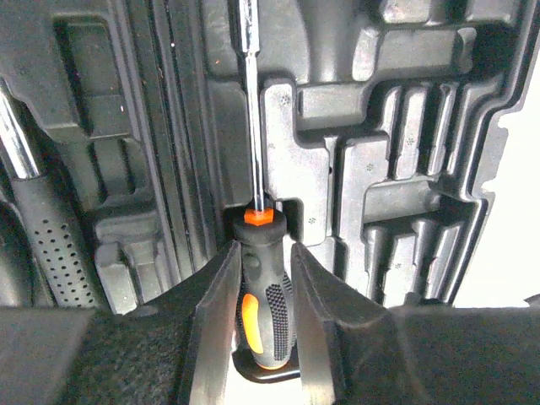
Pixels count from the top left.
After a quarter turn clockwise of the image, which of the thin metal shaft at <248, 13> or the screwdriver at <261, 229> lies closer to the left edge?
The screwdriver.
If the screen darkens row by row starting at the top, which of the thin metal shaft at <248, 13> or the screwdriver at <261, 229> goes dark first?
The thin metal shaft.
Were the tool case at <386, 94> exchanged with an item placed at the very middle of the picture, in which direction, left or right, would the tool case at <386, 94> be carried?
Left.
